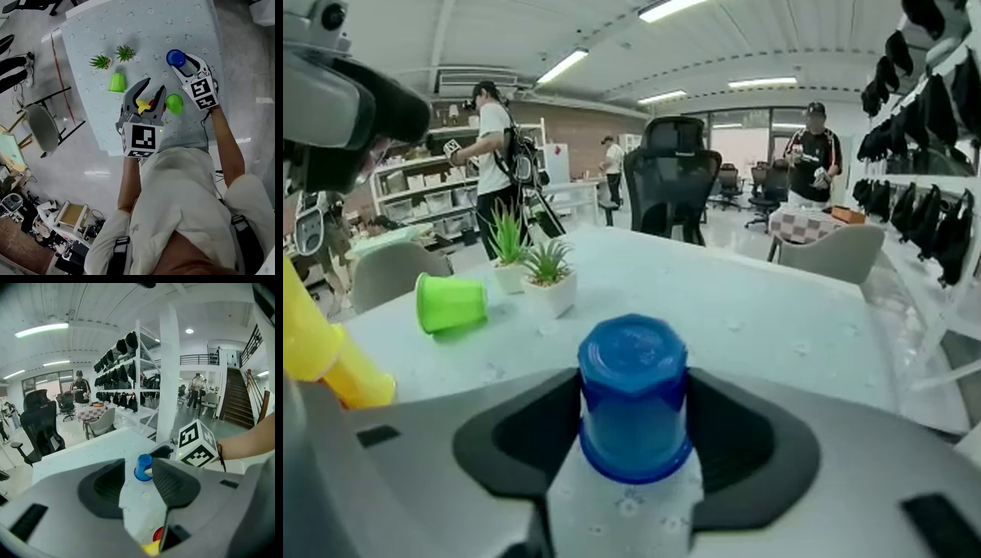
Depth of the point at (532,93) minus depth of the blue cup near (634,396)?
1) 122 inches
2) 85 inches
1
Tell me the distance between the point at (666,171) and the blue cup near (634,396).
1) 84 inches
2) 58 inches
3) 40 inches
3
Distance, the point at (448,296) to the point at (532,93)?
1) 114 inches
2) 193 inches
2
